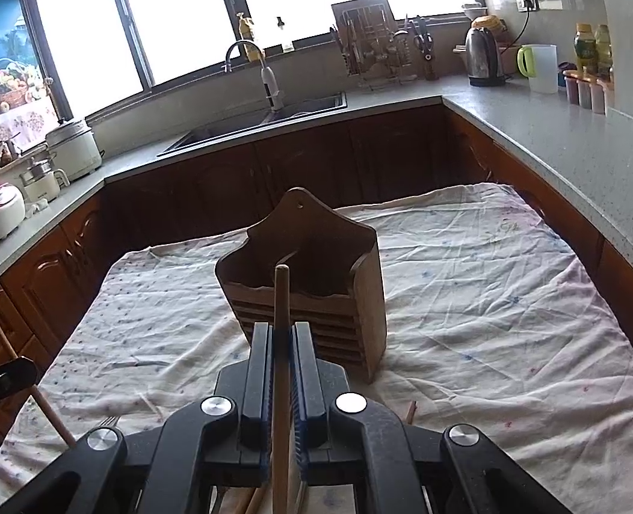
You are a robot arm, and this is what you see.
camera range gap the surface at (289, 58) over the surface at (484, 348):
1.245 metres
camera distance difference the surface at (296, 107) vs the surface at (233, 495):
1.256 metres
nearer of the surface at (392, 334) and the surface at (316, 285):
the surface at (316, 285)
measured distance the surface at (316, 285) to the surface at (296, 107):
1.360 metres
